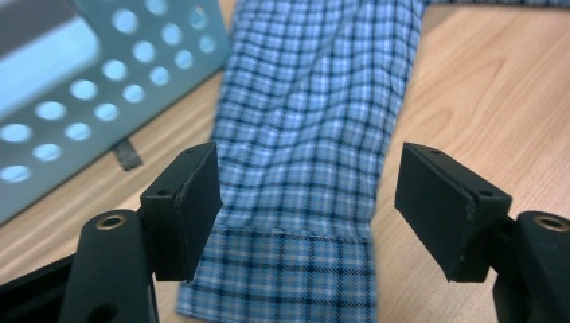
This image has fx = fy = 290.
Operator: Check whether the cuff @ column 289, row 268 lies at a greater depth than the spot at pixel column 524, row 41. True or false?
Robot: False
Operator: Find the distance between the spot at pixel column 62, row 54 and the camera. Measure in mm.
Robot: 109 millimetres
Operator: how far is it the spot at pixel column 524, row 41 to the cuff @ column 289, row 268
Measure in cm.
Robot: 18.1 centimetres
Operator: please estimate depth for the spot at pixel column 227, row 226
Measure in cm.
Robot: 13.0 centimetres
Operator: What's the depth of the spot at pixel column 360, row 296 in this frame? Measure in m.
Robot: 0.111 metres
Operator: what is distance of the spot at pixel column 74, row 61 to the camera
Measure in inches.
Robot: 4.5 inches
